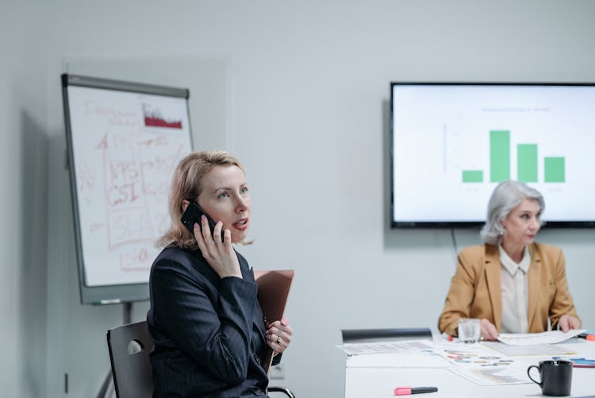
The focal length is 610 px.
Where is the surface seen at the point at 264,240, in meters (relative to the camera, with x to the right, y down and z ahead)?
(-0.19, 0.23, 3.44)

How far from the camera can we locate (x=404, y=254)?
349 centimetres

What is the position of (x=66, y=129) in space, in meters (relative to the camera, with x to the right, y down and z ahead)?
(-1.14, -0.34, 2.98)

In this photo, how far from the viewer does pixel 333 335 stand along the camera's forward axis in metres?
3.44

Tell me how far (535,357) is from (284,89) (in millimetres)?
2061

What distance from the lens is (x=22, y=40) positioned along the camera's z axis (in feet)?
9.95

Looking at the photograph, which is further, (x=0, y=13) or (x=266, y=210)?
(x=266, y=210)

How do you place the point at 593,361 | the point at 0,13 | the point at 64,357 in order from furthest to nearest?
the point at 64,357, the point at 0,13, the point at 593,361

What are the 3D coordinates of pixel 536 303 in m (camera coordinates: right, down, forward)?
(1.10, 0.48, 2.79)

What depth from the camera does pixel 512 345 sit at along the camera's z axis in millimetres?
2234

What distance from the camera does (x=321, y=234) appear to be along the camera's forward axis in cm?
346

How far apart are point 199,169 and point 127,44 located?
199 cm

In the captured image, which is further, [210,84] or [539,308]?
[210,84]

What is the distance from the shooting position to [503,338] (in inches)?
93.1

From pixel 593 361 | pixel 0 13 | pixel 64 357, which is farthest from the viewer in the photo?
pixel 64 357

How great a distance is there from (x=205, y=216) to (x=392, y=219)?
1831 millimetres

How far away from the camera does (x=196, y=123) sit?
344 cm

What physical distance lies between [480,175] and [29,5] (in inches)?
103

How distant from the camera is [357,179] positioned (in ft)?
11.4

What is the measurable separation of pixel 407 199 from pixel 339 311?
0.74 metres

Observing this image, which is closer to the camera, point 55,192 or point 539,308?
point 539,308

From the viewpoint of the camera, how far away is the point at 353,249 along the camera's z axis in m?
3.47

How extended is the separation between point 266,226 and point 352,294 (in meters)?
0.63
